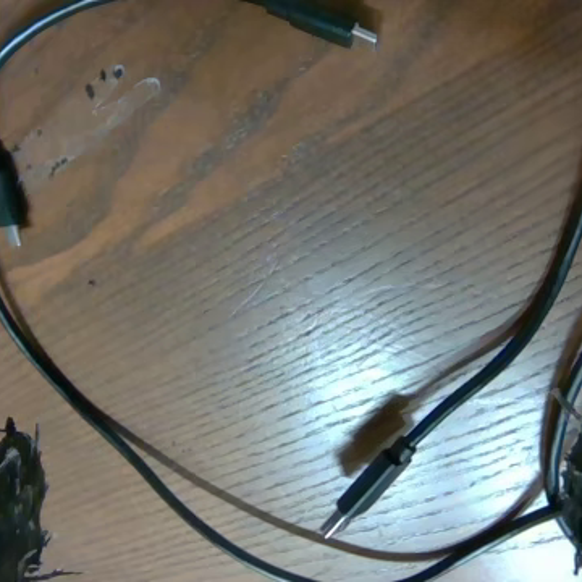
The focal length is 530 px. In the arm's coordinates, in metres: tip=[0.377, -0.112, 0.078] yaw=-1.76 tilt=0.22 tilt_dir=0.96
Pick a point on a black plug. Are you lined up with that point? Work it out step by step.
Black plug: at (380, 474)
Spot straight below the gripper: (348, 306)
Gap right in the picture: about 0.015 m
Gap up in the picture: about -0.056 m
Picture right, in the arm's axes = (cos(yaw), sin(yaw)) = (cos(-1.76), sin(-1.76)) = (-0.188, -0.982)
Picture up, in the arm's axes = (-sin(yaw), cos(yaw)) = (0.982, -0.188)
Move = gap right * picture right + gap up * picture up = 0.015 * (-0.188, -0.982) + (-0.056) * (0.982, -0.188) = (-0.058, -0.004) m
Goal = tip + move = (0.377, -0.112) + (-0.058, -0.004) = (0.319, -0.116) m
Length of the move = sqrt((-0.058)^2 + (-0.004)^2) = 0.058 m
Lined up (within 0.02 m)? 0.058 >= 0.02, so no
